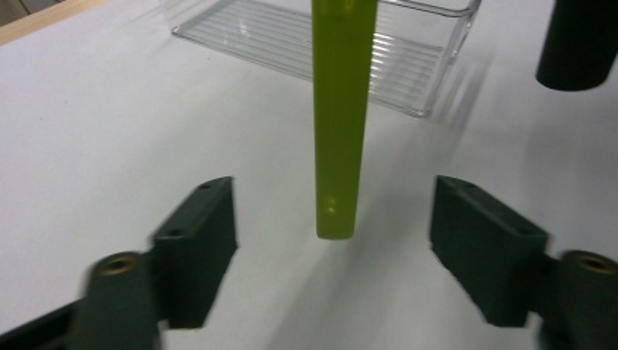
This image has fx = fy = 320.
Is the distance from the camera to the case seen at (338, 115) smaller than the distance from the camera to the tray seen at (293, 43)? True or false?
true
Is the distance from the camera to the spot at pixel (528, 140) smaller than the distance from the camera to the spot at pixel (532, 270)? True or false?
false
Is the distance from the camera to the spot at pixel (64, 85) smaller than the distance from the camera to the spot at pixel (252, 155)? True or false?
false
Is the distance from the camera to the spot at pixel (42, 35) smaller than the distance from the camera to the spot at pixel (228, 133)? True or false?
false
For this image, determine the depth of the spot at pixel (112, 34). Roughly is fine.
around 30 cm
How far apart, point to point, are the case seen at (338, 115) and the tray seen at (293, 43)? Roughly is fine.
around 24 cm
Find the distance between the spot at pixel (42, 35) and the spot at pixel (528, 140). Roughly is fine.
around 42 cm
Distance of the spot at pixel (64, 85) relative to the spot at pixel (228, 133)? Roughly is fine.
around 15 cm
